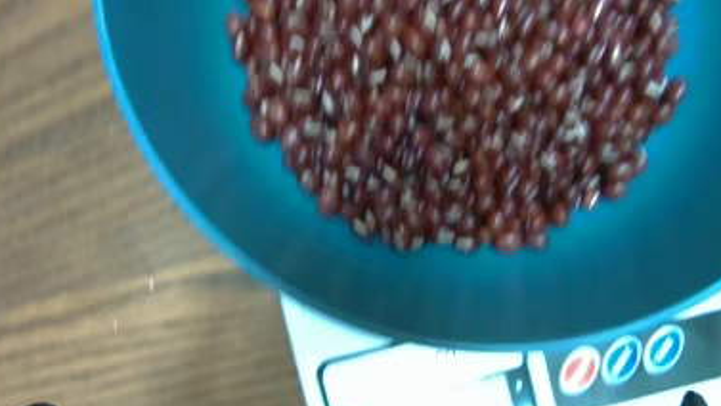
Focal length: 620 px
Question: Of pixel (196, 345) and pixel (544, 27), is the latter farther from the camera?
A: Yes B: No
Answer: B

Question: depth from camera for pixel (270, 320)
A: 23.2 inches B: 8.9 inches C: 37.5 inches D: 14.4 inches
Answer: B

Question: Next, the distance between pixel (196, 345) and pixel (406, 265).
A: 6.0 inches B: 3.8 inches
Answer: B

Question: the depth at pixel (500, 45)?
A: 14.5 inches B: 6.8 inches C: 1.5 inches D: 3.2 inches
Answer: B

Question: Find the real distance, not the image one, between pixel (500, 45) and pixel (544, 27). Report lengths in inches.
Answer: 0.5 inches.

